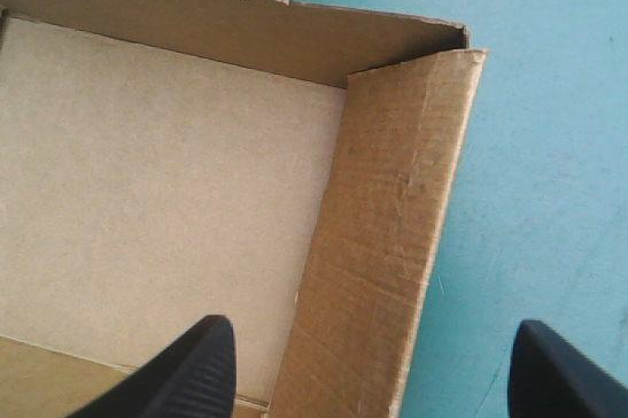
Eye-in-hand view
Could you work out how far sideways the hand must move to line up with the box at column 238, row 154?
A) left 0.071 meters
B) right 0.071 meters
A) left 0.071 meters

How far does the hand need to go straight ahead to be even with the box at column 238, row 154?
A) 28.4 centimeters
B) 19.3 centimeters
B) 19.3 centimeters

